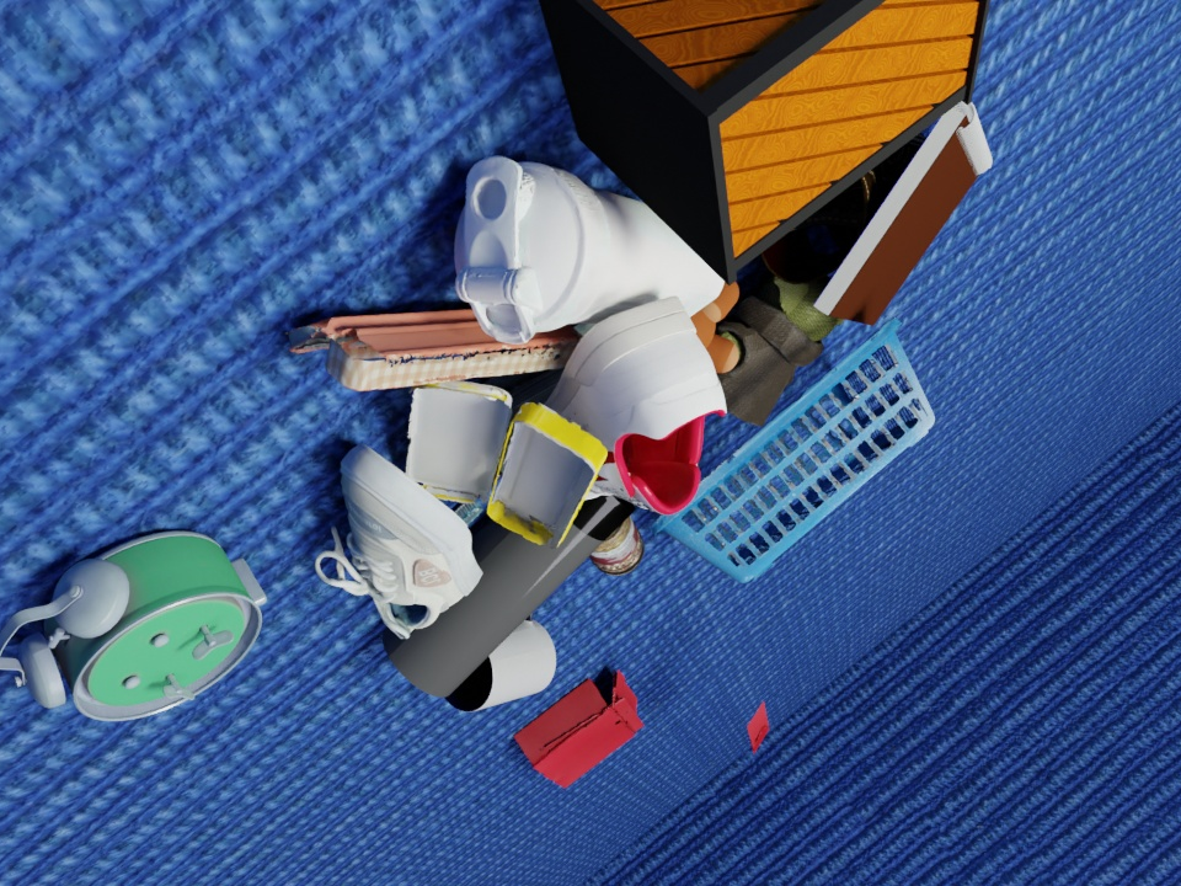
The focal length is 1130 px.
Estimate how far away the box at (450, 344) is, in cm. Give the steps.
Edge pixels: (291, 352), (574, 333)
True size across the line of sight ~ 17.1 cm
Size in the image = sqrt((574 - 291)**2 + (352 - 333)**2) = 284 px
Depth = focal length * true size / size in the image = 1130 * 17.1 / 284 = 68.0 cm
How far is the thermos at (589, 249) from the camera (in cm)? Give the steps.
Edge pixels: (455, 281), (724, 281)
True size across the line of sight ~ 16.6 cm
Size in the image = 724 - 455 = 269 px
Depth = focal length * true size / size in the image = 1130 * 16.6 / 269 = 69.7 cm
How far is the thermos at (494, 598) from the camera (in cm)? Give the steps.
Edge pixels: (420, 690), (612, 499)
True size across the line of sight ~ 23.2 cm
Size in the image = sqrt((612 - 420)**2 + (690 - 499)**2) = 271 px
Depth = focal length * true size / size in the image = 1130 * 23.2 / 271 = 96.7 cm
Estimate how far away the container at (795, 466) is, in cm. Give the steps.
Edge pixels: (696, 552), (913, 367)
True size across the line of sight ~ 26.4 cm
Size in the image = sqrt((913 - 696)**2 + (552 - 367)**2) = 285 px
Depth = focal length * true size / size in the image = 1130 * 26.4 / 285 = 104.7 cm
